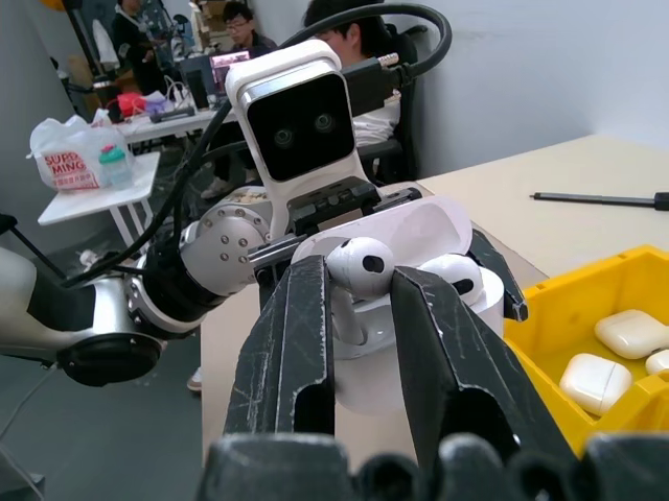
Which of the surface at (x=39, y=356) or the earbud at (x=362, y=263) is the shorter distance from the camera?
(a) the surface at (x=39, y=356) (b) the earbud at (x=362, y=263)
(b) the earbud at (x=362, y=263)

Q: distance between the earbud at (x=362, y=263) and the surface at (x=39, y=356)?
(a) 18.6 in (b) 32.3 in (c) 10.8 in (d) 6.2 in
(c) 10.8 in

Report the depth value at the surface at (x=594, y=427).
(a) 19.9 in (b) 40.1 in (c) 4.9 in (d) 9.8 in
(d) 9.8 in

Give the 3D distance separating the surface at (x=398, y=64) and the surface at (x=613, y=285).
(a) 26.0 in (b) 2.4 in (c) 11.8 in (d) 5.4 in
(c) 11.8 in

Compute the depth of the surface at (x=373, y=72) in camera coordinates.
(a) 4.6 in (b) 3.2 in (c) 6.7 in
(c) 6.7 in

